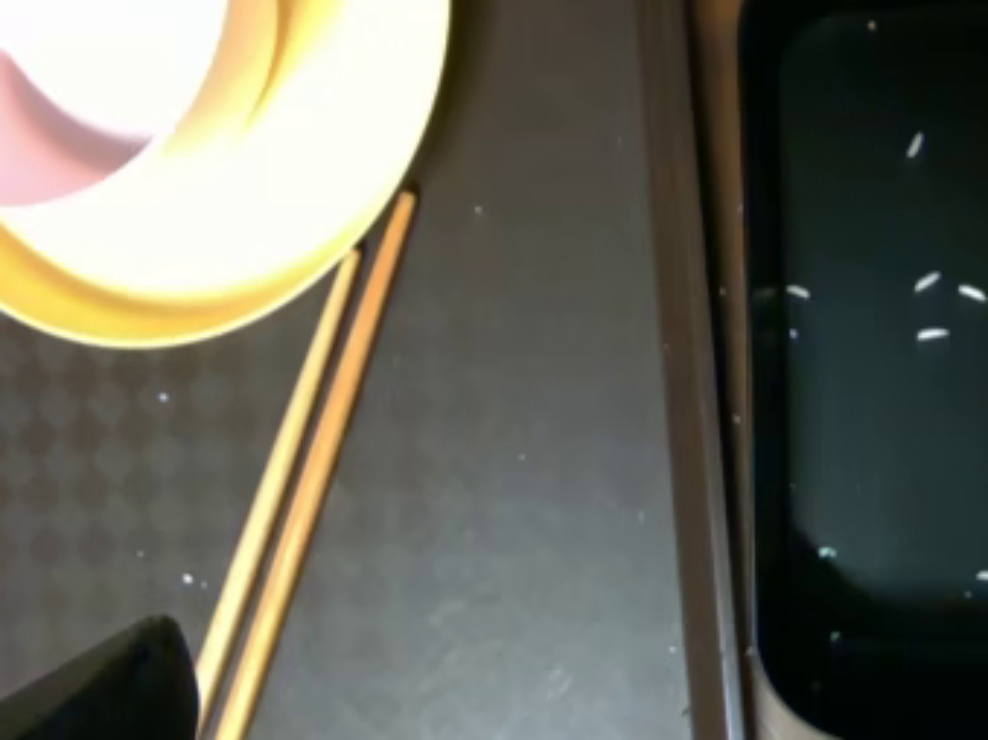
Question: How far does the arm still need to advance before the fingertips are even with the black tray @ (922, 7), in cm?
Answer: 18.4

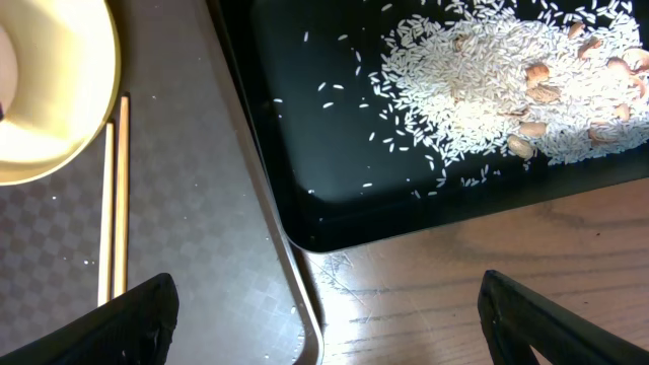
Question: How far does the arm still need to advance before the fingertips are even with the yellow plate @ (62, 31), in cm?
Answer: 17.6

